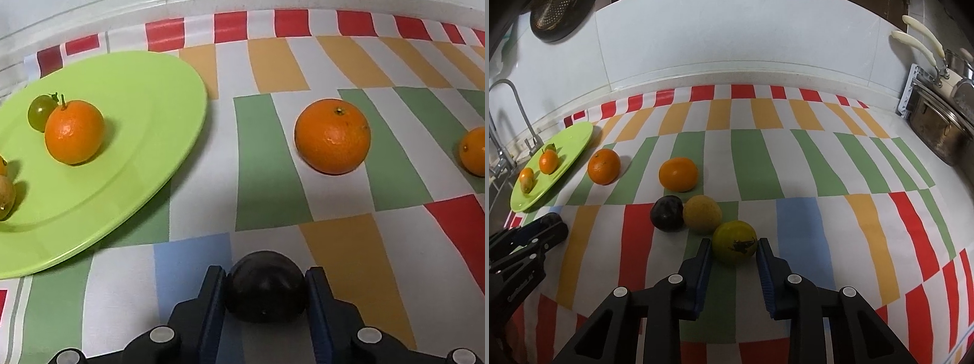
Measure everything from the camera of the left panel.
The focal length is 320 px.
- the large orange seen at column 332, row 136 physical width: 0.040 m
- greater camera distance (the dark plum seen at column 264, row 291, the green plate seen at column 144, row 133): the green plate
- the large orange seen at column 332, row 136 distance from viewpoint: 0.152 m
